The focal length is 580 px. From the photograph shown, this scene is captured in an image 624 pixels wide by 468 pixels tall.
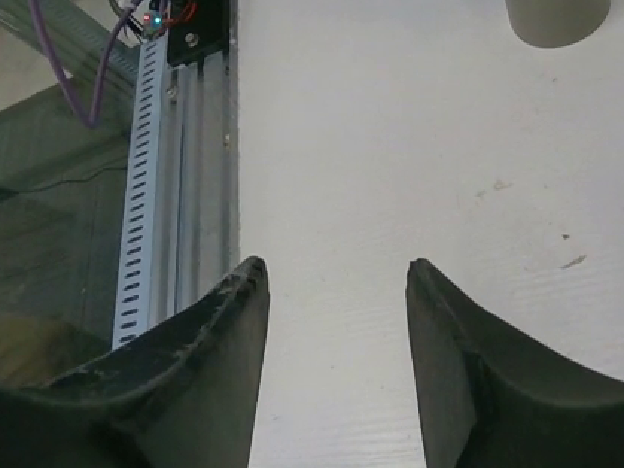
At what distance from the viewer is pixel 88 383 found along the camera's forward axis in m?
0.074

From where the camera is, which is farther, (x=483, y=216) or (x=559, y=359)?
(x=483, y=216)

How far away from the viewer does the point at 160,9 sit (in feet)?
2.062

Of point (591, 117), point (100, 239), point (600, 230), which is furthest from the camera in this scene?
point (100, 239)

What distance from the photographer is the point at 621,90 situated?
1.139 ft

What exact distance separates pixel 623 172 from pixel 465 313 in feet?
0.920

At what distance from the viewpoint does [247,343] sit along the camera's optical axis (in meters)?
0.118

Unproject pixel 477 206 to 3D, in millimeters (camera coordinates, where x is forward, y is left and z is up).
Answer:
(370, -107, 18)

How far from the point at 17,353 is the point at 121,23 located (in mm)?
387

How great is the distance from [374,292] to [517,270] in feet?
0.307

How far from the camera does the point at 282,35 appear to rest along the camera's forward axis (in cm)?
51.5

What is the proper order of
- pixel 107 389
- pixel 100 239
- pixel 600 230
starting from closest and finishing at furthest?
pixel 107 389, pixel 600 230, pixel 100 239

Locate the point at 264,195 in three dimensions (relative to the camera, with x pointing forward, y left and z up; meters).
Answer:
(0.461, 0.037, 0.030)

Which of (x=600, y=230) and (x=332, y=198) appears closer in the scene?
(x=600, y=230)

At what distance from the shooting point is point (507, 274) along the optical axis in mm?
346

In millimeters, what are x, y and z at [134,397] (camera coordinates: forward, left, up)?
(65, 19, -18)

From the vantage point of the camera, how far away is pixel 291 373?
1.300 feet

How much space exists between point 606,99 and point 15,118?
859mm

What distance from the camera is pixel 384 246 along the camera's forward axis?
0.393 metres

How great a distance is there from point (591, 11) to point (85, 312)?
1.994ft

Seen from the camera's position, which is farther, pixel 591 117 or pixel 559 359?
pixel 591 117

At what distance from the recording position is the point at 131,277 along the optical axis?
505 mm

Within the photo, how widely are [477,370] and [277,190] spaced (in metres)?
0.384
